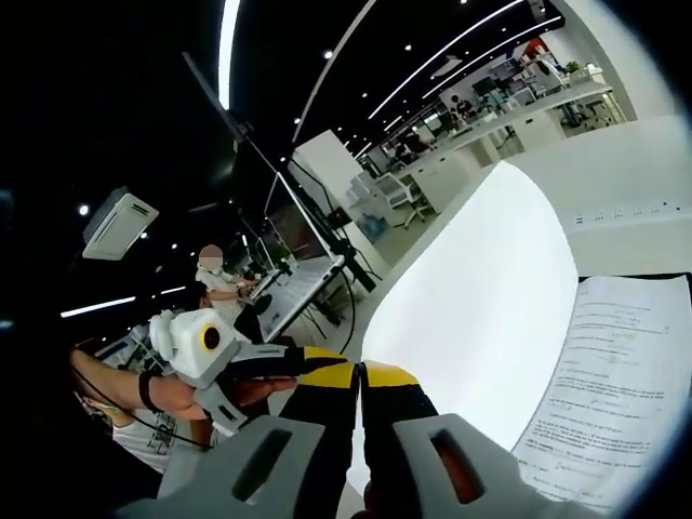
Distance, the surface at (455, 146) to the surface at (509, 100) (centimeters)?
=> approx 122 centimetres
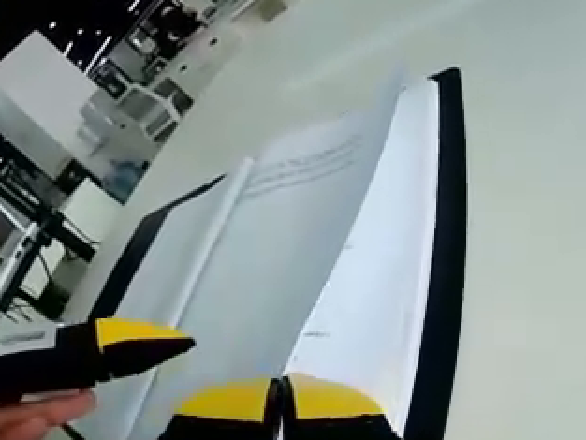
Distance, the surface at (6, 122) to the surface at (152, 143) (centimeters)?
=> approx 219 centimetres
